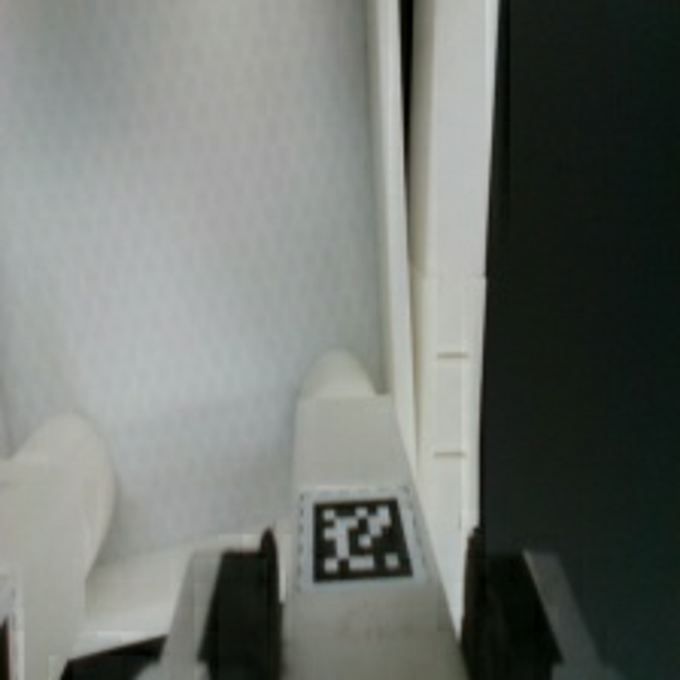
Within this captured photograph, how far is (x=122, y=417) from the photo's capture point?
18.1 cm

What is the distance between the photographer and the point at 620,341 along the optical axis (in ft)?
0.656

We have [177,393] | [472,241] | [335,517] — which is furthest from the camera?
[177,393]

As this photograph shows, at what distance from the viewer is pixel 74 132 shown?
0.549 feet

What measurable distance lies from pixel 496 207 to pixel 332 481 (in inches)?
4.07

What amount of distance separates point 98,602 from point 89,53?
0.108 m

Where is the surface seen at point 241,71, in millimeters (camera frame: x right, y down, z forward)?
(-37, -52, 170)

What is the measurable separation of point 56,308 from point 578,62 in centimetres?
20.0

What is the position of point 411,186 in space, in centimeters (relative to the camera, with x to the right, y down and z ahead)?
(2.2, -2.8, 16.2)

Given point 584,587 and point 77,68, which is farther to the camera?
point 584,587

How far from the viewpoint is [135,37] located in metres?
0.165

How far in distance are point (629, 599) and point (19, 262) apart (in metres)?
0.262

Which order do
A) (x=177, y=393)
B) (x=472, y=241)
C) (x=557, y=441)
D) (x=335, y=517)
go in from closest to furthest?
(x=335, y=517) → (x=472, y=241) → (x=177, y=393) → (x=557, y=441)

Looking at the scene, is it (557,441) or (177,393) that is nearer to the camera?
(177,393)

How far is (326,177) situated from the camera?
17.7 cm

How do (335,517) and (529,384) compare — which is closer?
(335,517)

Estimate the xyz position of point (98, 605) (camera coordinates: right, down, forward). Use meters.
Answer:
(-0.086, 0.053, 0.168)

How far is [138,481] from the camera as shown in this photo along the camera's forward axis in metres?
0.185

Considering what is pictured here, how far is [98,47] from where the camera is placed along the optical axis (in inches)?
6.48

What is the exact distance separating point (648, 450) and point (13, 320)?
0.836ft

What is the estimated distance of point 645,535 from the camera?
213 millimetres

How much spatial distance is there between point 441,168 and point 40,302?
0.144 m

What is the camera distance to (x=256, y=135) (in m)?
0.173
